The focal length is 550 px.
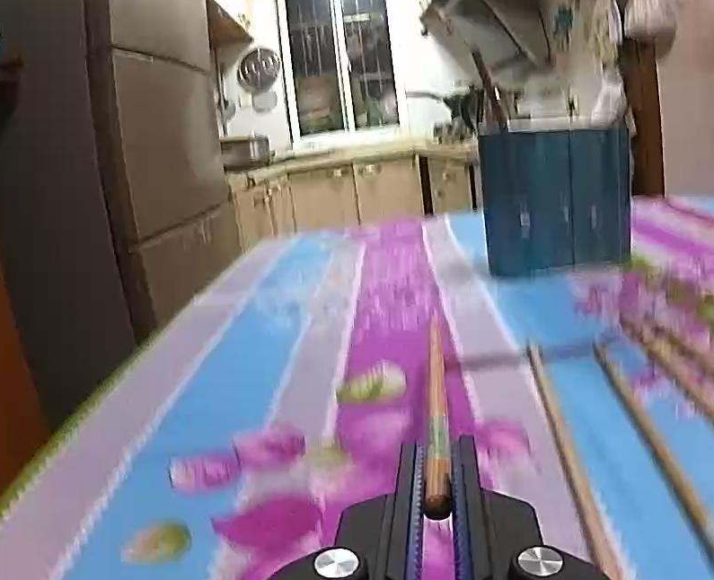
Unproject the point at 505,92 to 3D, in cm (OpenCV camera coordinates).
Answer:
(54.3, -75.6, 195.0)

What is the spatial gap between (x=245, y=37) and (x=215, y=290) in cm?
314.9

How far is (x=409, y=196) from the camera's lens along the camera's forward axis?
127.71 inches

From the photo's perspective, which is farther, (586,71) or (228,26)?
(228,26)

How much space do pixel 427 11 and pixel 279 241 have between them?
281.6 centimetres

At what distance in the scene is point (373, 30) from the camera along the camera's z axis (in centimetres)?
356.0

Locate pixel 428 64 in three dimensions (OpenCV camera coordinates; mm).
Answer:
(451, -1531, 3511)

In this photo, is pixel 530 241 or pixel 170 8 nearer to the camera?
pixel 530 241

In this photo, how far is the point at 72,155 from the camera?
881 millimetres

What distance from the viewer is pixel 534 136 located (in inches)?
18.00

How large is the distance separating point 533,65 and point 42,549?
2678 millimetres

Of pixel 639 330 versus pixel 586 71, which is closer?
pixel 639 330

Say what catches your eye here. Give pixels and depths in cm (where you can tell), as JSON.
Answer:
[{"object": "wooden chopstick", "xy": [434, 408]}, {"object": "grey fridge", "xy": [77, 75], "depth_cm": 84.5}, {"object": "blue slotted utensil holder", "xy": [555, 198], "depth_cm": 47.3}]

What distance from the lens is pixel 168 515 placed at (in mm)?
236

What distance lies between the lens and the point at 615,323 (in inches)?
14.38

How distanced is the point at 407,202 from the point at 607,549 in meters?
3.156

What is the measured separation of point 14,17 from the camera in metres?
0.814

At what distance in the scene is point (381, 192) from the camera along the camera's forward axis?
3252 mm
